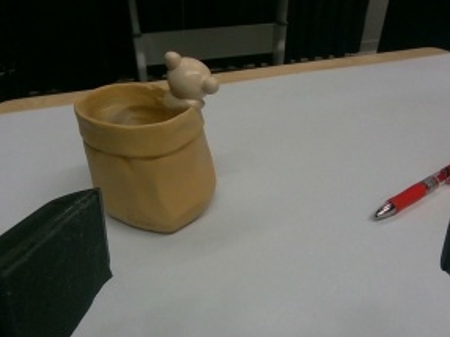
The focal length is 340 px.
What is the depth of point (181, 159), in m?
0.21
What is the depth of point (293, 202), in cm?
26.0
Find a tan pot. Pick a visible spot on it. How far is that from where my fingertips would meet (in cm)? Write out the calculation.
Where the fingertips would meet: pixel (271, 212), depth ≈ 11.4 cm
Tan pot: pixel (143, 161), depth ≈ 19.6 cm
Ahead = object depth - fingertip depth = 19.6 - 11.4 = 8.2 cm
Right of the fingertips ≈ -6.6 cm
Down from the fingertips ≈ -2.4 cm
Straight-line distance = √(ahead² + right² + down²) = √(8.2² + (-6.6)² + (-2.4)²) = 10.8 cm
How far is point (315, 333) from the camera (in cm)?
17.5
